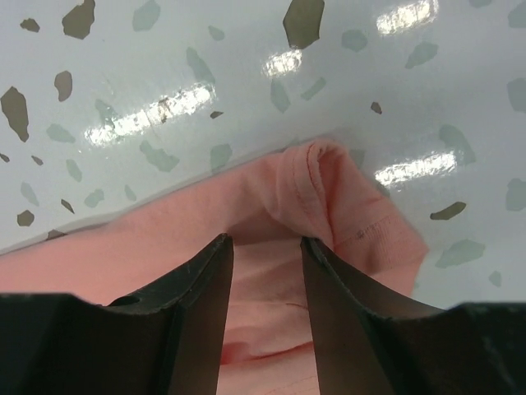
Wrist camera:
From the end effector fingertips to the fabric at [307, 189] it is three centimetres.
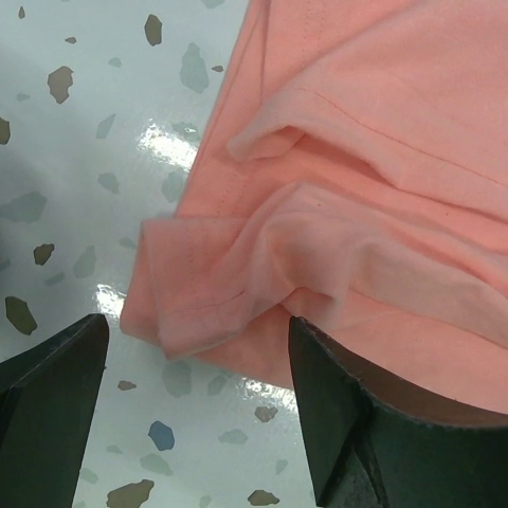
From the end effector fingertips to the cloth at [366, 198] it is ten centimetres.
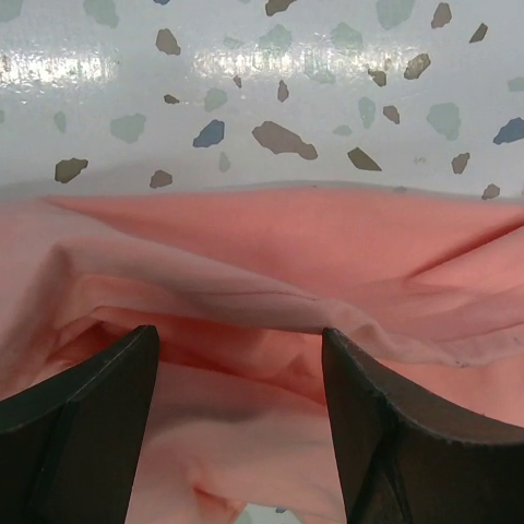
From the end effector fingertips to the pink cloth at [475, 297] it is fourteen centimetres.
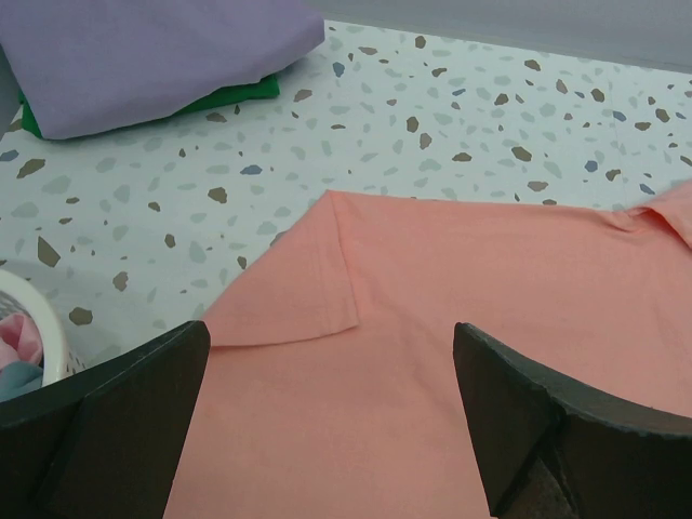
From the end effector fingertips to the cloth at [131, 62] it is thirty-four centimetres.
